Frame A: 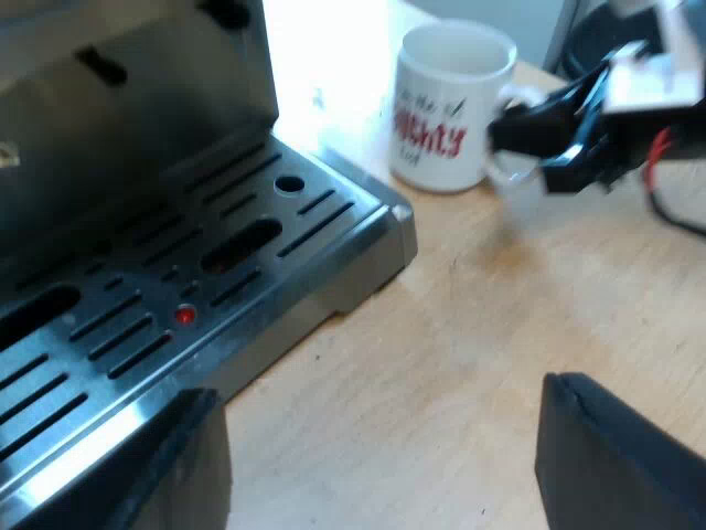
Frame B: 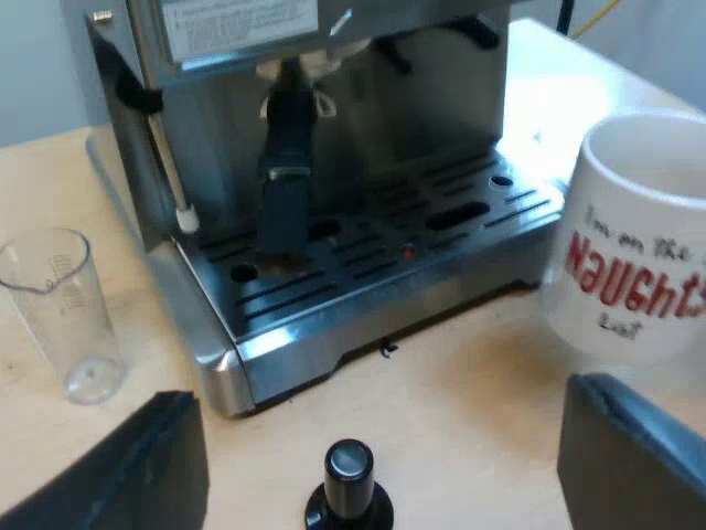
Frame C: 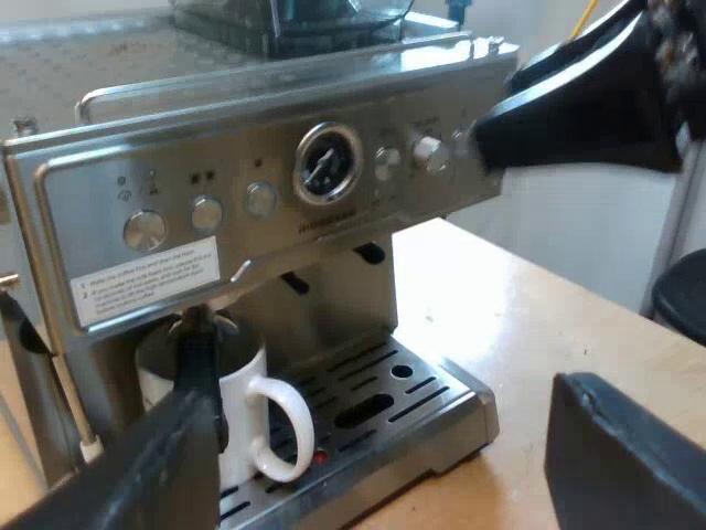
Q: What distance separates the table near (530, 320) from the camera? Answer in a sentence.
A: It's about 73.7 cm away.
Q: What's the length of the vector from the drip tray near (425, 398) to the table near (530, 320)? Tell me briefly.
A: Close to 24.9 cm.
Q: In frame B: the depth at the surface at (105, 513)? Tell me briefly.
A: Estimated at 8.0 cm.
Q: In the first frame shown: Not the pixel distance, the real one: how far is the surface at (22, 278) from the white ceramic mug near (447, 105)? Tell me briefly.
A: approx 27.9 cm
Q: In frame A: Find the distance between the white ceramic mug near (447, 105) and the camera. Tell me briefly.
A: Around 45.0 cm.
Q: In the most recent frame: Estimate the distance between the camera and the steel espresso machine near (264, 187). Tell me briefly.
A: Approximately 33.2 cm.
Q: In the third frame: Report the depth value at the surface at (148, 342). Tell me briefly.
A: About 43.1 cm.
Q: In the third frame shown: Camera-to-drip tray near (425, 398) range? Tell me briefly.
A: Estimated at 53.4 cm.
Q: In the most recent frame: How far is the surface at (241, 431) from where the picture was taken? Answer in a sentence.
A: It's about 43.0 cm away.
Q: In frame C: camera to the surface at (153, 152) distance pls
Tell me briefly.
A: Approximately 28.8 cm.
